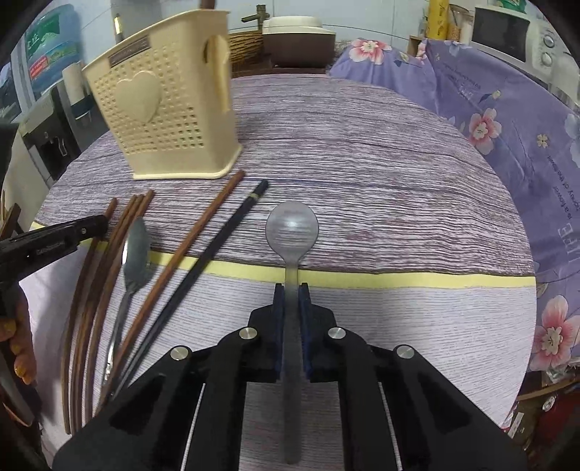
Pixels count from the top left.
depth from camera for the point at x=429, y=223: ~15.6 cm
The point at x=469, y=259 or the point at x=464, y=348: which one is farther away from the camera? the point at x=469, y=259
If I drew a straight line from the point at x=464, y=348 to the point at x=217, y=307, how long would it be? ~16.0 cm
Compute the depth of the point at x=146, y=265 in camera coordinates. ~13.3 cm
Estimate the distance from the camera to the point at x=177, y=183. ~20.1 cm
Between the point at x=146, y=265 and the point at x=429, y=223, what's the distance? ~21.8 cm
